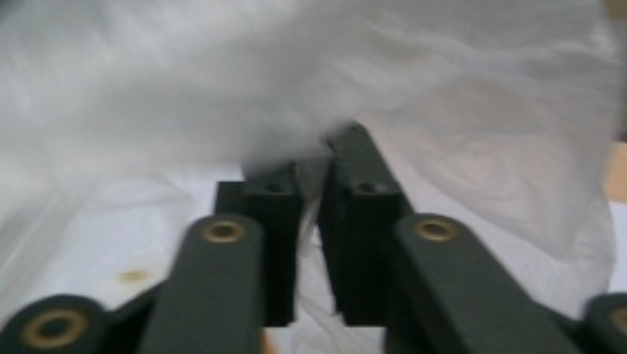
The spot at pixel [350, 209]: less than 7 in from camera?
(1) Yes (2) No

(1) Yes

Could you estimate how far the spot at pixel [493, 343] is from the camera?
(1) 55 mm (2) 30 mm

(1) 55 mm

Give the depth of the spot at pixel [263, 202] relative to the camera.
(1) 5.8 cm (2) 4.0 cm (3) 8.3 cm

(3) 8.3 cm

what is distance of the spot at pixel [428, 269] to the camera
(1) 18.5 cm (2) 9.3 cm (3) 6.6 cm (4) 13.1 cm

(3) 6.6 cm

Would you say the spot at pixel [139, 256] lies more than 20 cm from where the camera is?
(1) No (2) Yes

(2) Yes

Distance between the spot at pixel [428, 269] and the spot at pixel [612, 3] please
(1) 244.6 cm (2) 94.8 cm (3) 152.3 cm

(3) 152.3 cm

